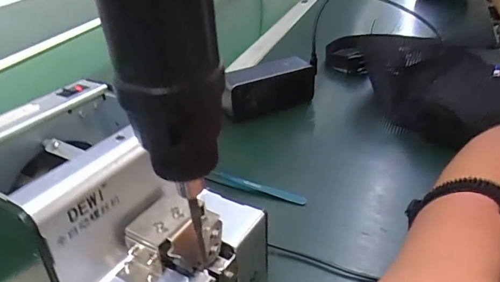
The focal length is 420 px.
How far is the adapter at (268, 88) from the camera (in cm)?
58.0
